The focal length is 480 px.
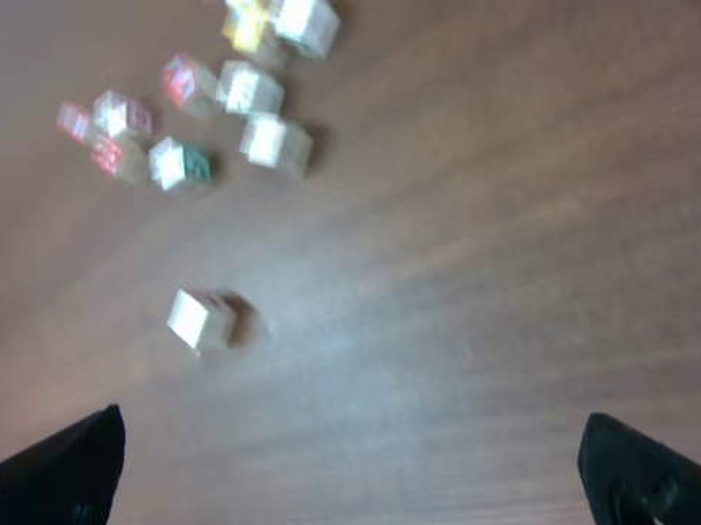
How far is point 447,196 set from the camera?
0.272m

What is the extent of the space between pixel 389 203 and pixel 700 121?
15.9 centimetres

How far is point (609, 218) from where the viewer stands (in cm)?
22.2

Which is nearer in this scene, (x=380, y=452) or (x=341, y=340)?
(x=380, y=452)

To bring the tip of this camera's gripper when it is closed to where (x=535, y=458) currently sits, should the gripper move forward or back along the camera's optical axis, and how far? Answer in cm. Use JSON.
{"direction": "forward", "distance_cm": 13.3}

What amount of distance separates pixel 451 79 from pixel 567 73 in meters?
0.065

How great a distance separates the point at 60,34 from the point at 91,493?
0.639 metres

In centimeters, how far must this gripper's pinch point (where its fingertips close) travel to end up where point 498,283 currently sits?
17.4

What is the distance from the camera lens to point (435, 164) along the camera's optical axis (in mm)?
279

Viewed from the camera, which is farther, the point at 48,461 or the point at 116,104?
the point at 116,104

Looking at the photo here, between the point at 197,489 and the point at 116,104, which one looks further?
the point at 116,104

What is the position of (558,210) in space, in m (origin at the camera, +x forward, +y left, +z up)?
(0.236, -0.104, 0.026)

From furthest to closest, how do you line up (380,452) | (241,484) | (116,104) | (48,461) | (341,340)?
(116,104), (241,484), (341,340), (380,452), (48,461)

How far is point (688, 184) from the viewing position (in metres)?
0.206

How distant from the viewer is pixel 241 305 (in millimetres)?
358

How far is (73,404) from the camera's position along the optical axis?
0.482 metres

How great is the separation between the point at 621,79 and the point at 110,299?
0.457 meters

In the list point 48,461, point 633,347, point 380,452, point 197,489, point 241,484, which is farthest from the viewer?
point 197,489

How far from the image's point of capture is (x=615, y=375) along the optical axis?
21.3 centimetres

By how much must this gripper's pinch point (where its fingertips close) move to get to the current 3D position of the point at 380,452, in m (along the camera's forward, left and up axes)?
(0.182, -0.018, -0.077)

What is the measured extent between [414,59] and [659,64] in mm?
136

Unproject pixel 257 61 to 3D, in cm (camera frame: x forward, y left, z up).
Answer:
(37.4, 7.3, 15.9)

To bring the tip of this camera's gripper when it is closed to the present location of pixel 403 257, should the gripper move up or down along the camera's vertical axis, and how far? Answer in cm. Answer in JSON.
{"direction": "up", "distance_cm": 3.8}

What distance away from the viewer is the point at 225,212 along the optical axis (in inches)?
15.05

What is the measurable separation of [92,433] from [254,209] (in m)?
0.290

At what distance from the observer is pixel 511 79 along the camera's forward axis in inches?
10.20

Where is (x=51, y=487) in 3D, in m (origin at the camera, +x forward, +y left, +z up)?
(0.073, 0.046, -0.035)
